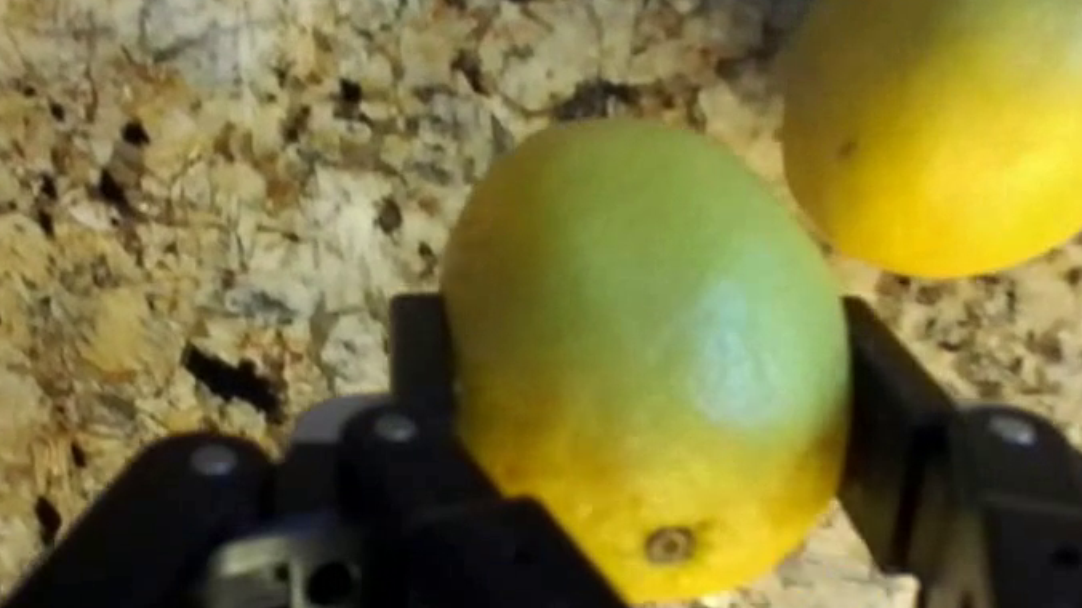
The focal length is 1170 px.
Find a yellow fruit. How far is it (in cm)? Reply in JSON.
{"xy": [637, 280], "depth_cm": 14.1}
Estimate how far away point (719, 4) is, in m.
0.238
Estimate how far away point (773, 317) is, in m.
0.143
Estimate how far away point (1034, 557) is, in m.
0.097
